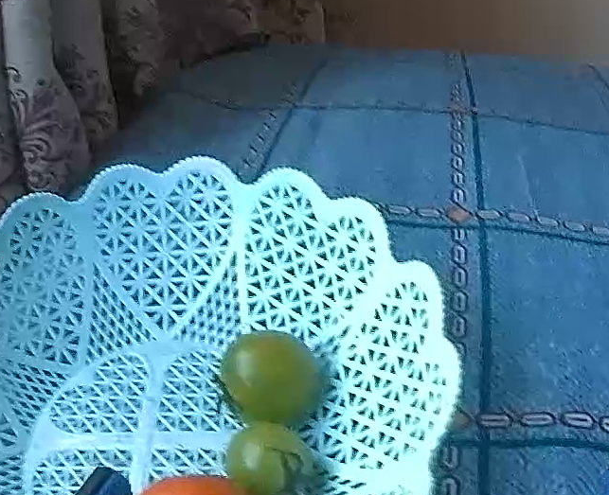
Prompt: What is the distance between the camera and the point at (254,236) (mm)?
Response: 246

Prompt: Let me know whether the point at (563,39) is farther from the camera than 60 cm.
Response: yes

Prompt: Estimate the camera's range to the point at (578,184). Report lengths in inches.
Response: 12.5

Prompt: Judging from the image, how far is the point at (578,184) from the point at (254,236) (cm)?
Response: 19.8

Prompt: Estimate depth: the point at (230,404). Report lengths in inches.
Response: 7.7

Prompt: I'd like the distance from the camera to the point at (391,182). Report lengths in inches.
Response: 12.8

